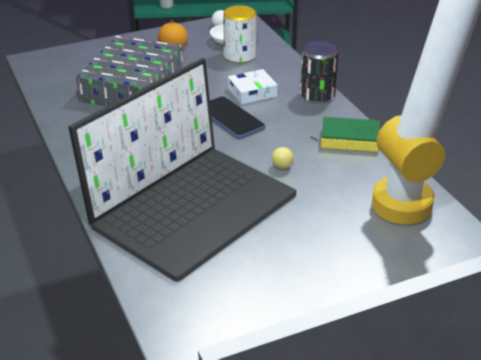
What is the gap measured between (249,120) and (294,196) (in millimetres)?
258

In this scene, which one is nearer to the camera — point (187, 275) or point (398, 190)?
point (187, 275)

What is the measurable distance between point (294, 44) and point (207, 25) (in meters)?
1.419

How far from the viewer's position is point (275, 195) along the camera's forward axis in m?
1.448

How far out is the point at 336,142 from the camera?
1.578 metres

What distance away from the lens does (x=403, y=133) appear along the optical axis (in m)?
1.332

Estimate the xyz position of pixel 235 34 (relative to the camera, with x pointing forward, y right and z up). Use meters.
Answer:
(1.825, -0.011, 0.323)

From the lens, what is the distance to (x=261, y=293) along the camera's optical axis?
1266 millimetres

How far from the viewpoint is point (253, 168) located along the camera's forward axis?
1515mm

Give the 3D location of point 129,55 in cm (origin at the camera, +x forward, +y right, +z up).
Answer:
(177.3, -23.8, 26.8)

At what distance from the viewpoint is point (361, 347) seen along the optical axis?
0.892m

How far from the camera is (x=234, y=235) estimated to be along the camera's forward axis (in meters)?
1.359

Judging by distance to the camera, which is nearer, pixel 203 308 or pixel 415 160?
pixel 203 308

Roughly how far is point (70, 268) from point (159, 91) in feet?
3.649

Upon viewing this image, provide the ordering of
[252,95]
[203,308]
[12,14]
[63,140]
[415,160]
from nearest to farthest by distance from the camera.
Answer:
[203,308] → [415,160] → [63,140] → [252,95] → [12,14]

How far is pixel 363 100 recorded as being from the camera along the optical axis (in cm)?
315.1

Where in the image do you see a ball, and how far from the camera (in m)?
(282,157), 1.508 m

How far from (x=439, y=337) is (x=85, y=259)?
1.617 metres

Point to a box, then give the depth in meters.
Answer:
(126,69), 1.721 meters
